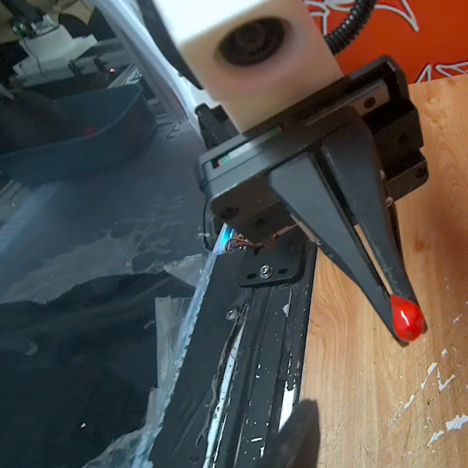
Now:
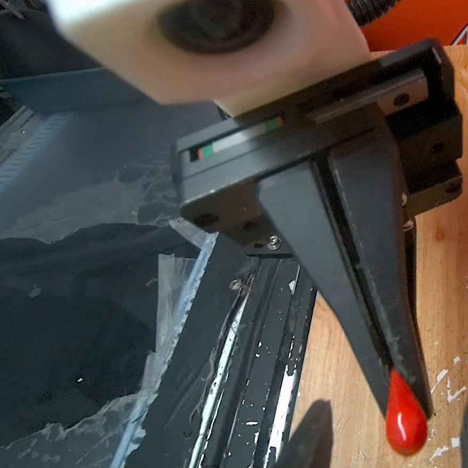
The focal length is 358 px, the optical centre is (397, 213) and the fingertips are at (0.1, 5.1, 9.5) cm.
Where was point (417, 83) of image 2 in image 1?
[380, 89]
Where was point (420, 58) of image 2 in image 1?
[379, 70]
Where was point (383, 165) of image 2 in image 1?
[362, 144]
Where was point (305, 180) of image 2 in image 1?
[306, 165]
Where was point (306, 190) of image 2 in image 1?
[307, 172]
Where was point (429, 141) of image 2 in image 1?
[396, 133]
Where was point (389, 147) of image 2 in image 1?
[365, 132]
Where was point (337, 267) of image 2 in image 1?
[338, 224]
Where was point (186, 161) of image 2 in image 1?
[210, 169]
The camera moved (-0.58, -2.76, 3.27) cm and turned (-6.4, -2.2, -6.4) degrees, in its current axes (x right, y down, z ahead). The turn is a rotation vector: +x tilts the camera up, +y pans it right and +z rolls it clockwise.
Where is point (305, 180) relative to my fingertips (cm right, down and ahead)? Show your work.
Match in image 1: (306, 165)
Lens distortion: small
Corrected for the turn = (306, 165) rotated by (6.4, 2.2, 6.4) degrees = (327, 115)
Disparity in y = 115 - 180 = -65 px
Pixels from centre = 115 - 213 = -98 px
Depth = (focal length · move down - pixels from centre · move ahead) / disparity = (358 · (-2.76) - (-98) · 3.27) / (-65) = (-988.08 - (-320.46)) / (-65) = -667.62 / (-65) = 10.3 cm
Right of the camera = (x - centre x) · depth / focal length = (305 - 397) · 10.3 / 358 = -2.6 cm
Down from the camera = (y - centre y) · depth / focal length = (180 - 213) · 10.3 / 358 = -0.9 cm
Offset = (right, down, depth) - fingertips = (-2.6, -0.9, 10.3) - (0.1, 5.1, 9.5) = (-2.7, -6.0, 0.8) cm
Between the fingers? no
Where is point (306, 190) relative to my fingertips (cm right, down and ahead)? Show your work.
Match in image 1: (307, 172)
Lens distortion: small
Corrected for the turn = (307, 172) rotated by (6.4, 2.2, 6.4) degrees = (327, 122)
Disparity in y = 122 - 190 = -68 px
Pixels from centre = 122 - 213 = -91 px
Depth = (focal length · move down - pixels from centre · move ahead) / disparity = (358 · (-2.76) - (-91) · 3.27) / (-68) = (-988.08 - (-297.57)) / (-68) = -690.51 / (-68) = 10.2 cm
Right of the camera = (x - centre x) · depth / focal length = (306 - 397) · 10.2 / 358 = -2.6 cm
Down from the camera = (y - centre y) · depth / focal length = (190 - 213) · 10.2 / 358 = -0.7 cm
Offset = (right, down, depth) - fingertips = (-2.6, -0.7, 10.2) - (0.1, 5.1, 9.5) = (-2.7, -5.8, 0.7) cm
Between the fingers? no
